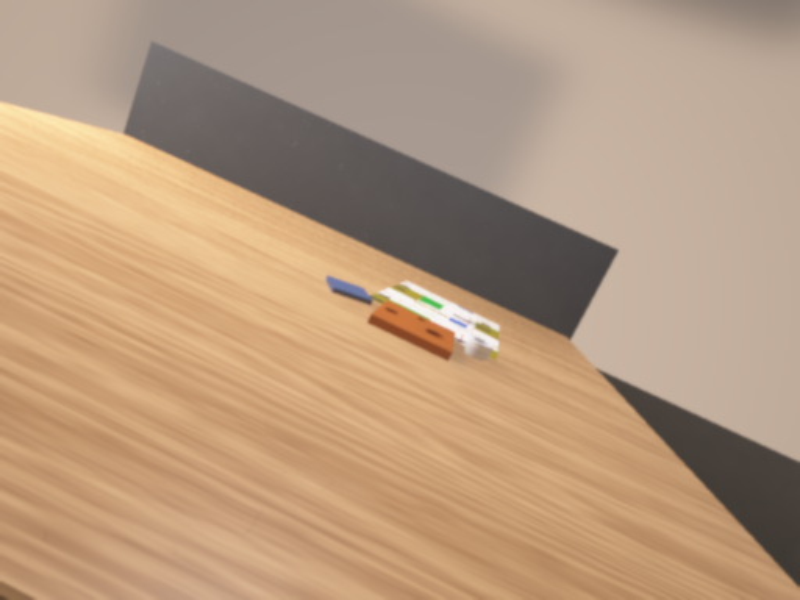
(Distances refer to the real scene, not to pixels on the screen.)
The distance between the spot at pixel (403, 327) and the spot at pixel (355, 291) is 0.125 m.
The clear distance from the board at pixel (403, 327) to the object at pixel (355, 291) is 0.016 m.
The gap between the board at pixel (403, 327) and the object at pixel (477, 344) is 0.018 m.
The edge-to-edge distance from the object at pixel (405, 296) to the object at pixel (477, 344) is 0.012 m.
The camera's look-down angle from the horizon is 11°.
